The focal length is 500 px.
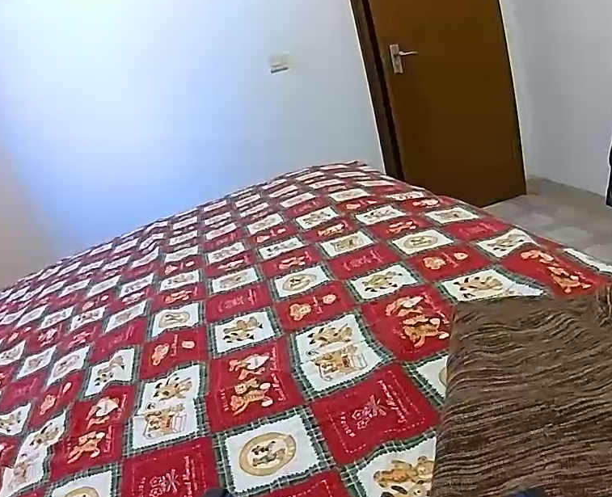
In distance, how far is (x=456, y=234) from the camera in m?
0.769

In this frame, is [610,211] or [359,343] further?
[610,211]

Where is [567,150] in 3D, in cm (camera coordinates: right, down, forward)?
(145.7, -63.3, 255.3)

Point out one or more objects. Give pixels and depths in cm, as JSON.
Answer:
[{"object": "bedspread", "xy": [206, 376], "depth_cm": 55.6}]

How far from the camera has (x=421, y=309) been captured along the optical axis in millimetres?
561

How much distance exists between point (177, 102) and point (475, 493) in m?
2.443

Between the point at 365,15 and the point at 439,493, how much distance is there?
2631mm

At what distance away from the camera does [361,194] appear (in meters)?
1.126

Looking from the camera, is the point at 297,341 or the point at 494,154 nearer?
the point at 297,341

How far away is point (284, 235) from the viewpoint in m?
1.003

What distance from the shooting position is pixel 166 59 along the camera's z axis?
233.6cm

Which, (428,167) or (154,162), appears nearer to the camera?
(154,162)

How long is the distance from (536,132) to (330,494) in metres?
2.943

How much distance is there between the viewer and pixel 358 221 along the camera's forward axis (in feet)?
3.153

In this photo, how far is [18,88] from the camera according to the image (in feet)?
7.021

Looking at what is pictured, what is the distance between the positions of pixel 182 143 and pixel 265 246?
1.660 metres

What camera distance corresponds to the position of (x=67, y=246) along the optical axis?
7.784 ft

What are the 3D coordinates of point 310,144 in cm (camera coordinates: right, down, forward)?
(1.2, -56.1, 262.5)
